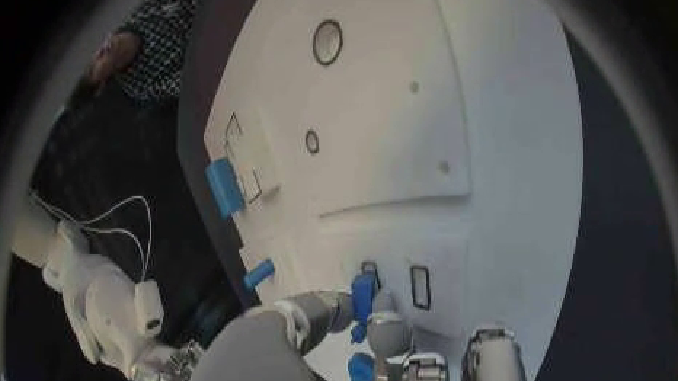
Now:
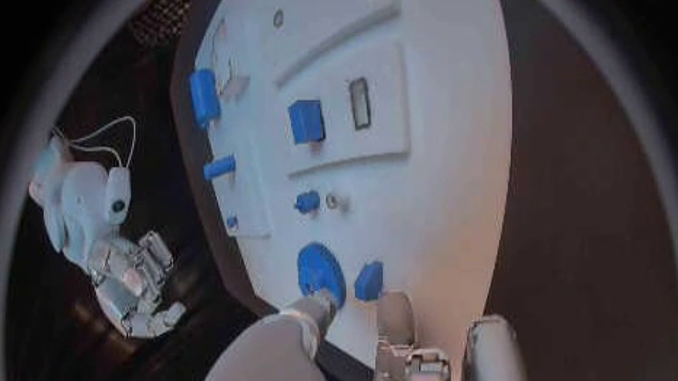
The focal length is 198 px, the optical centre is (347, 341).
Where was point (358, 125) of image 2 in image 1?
[418, 299]
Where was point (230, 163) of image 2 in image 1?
[269, 267]
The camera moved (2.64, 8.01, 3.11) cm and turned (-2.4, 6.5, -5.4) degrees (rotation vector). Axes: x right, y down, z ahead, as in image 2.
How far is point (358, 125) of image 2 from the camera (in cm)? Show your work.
In image 1: (418, 299)
Lens distortion: too large to triangulate
Estimated depth ≈ 9.0 cm
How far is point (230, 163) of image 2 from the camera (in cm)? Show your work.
In image 1: (269, 267)
Lens distortion: too large to triangulate
Estimated depth ≈ 17.5 cm
